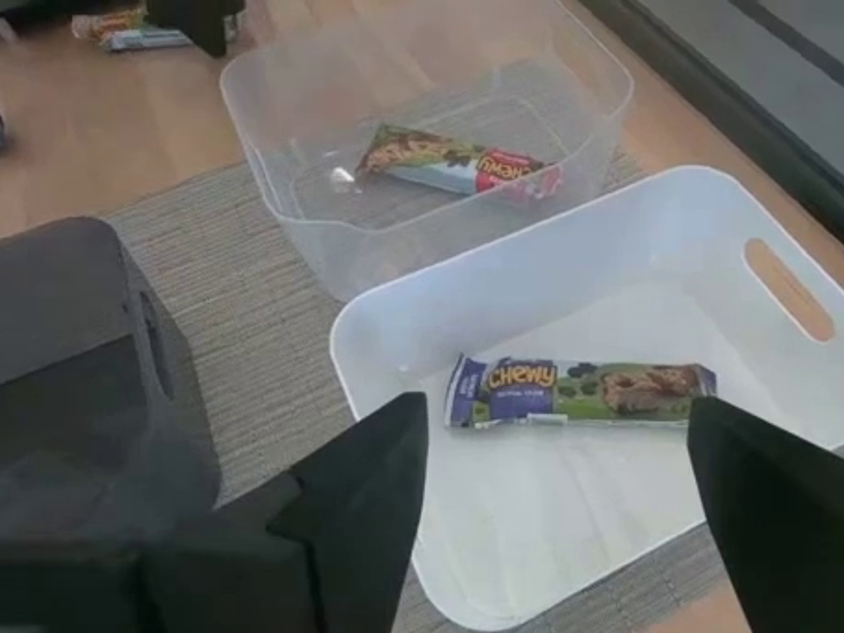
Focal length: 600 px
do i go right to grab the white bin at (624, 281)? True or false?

True.

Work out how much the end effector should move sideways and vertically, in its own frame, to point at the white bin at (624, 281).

Shift 2.2in to the right and 1.3in down.

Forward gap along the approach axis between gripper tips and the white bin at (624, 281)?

8.9in along the approach axis.

